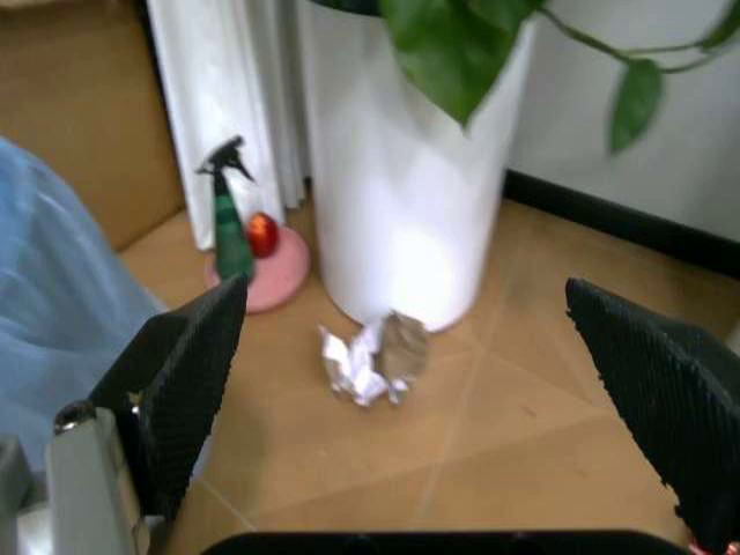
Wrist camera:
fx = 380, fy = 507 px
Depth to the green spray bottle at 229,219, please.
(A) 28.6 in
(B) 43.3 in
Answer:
A
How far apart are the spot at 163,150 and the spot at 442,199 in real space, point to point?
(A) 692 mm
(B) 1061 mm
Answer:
A
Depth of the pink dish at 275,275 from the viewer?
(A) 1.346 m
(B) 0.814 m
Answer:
B
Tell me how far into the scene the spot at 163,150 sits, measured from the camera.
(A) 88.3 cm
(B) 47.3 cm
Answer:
A
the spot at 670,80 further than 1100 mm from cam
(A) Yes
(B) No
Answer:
B
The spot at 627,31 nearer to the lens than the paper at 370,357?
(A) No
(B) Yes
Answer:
A
